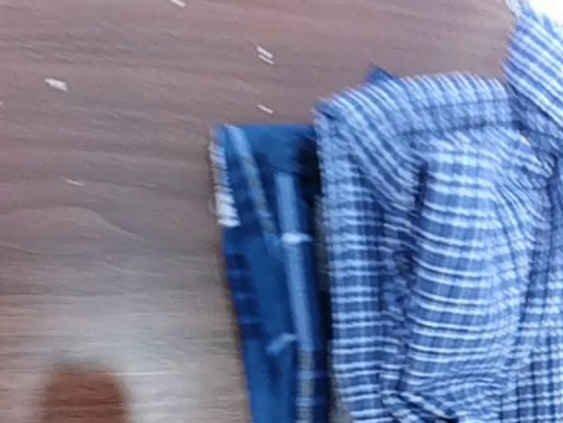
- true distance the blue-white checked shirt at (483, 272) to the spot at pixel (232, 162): 12.3cm
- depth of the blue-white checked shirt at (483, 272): 15.0cm
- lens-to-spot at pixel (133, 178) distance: 22.9cm
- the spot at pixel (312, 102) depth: 27.6cm
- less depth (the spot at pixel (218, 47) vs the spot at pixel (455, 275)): The spot at pixel (455, 275)
